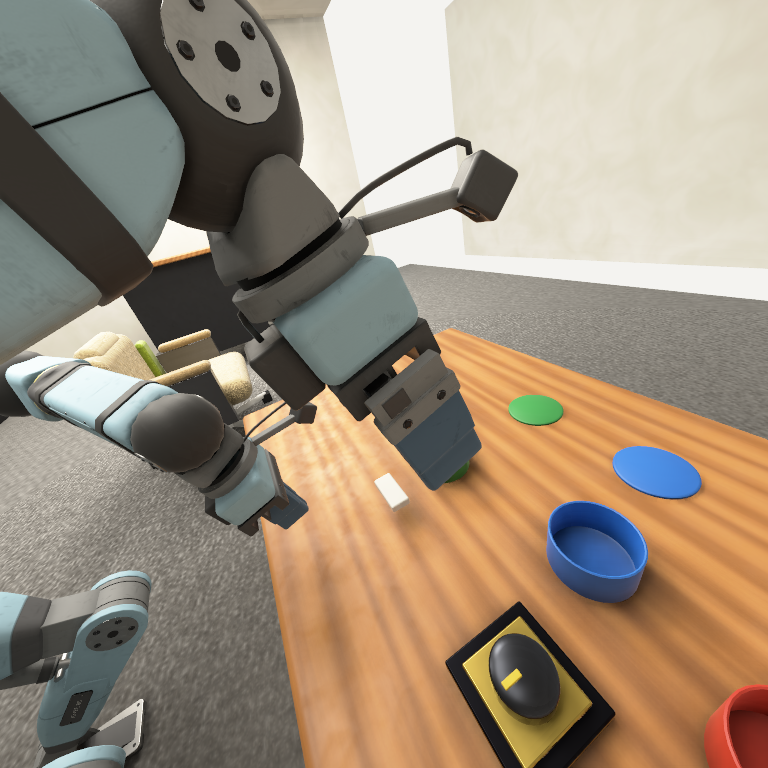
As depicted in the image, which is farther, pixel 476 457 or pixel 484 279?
pixel 484 279

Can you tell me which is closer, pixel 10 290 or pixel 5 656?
pixel 10 290

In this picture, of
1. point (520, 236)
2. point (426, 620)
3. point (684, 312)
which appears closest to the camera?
point (426, 620)

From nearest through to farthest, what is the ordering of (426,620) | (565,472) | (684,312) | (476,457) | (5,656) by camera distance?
(426,620)
(565,472)
(476,457)
(5,656)
(684,312)

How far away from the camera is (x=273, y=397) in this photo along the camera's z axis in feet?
8.233

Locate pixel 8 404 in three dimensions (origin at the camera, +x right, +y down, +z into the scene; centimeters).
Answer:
(-53.8, 2.9, 44.9)

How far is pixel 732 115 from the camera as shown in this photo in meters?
2.391

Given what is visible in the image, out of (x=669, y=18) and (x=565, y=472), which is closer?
(x=565, y=472)

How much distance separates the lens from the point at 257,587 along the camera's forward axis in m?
1.200

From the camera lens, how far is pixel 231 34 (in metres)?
0.091

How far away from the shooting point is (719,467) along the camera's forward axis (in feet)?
1.402

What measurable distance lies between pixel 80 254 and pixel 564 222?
188.61 inches

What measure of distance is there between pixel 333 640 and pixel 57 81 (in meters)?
0.456

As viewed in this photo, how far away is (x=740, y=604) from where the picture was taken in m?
0.305

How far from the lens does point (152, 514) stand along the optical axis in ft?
5.469

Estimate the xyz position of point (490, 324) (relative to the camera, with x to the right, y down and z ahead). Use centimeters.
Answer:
(95.0, -53.1, 279.8)

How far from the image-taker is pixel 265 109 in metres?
0.100

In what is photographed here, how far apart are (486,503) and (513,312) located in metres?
2.802

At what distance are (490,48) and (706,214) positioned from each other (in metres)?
3.147

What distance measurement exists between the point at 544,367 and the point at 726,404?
1433 mm

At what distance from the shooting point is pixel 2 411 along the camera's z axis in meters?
0.453

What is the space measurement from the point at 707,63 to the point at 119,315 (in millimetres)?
5921

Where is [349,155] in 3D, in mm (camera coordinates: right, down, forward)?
(-452, -2992, 4106)
